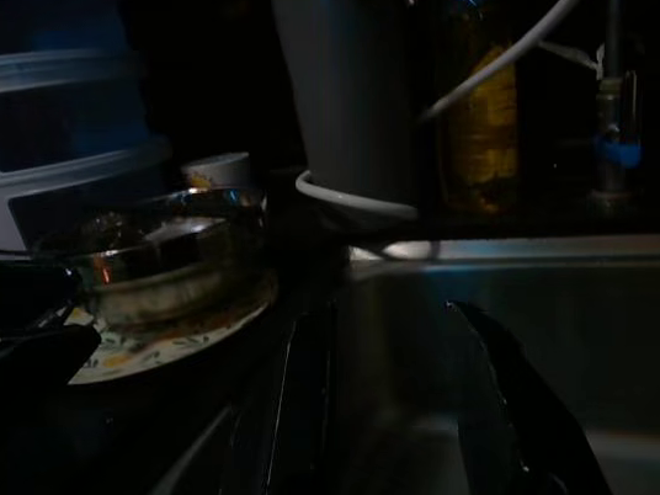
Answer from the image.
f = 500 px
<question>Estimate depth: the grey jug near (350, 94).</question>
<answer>roughly 0.451 m</answer>
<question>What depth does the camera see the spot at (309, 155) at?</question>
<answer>roughly 0.506 m</answer>
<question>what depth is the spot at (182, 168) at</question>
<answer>roughly 0.593 m</answer>
